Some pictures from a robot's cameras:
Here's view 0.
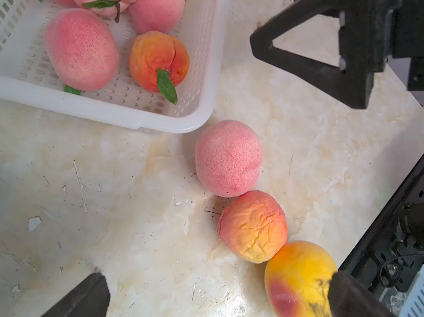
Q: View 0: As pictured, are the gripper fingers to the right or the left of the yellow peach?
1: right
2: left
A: 2
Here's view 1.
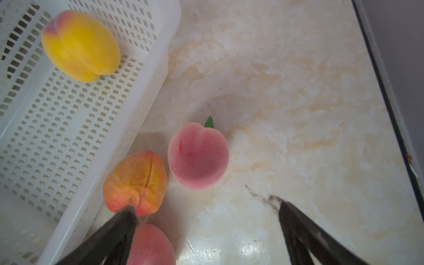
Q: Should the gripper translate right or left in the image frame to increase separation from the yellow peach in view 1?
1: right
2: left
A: 1
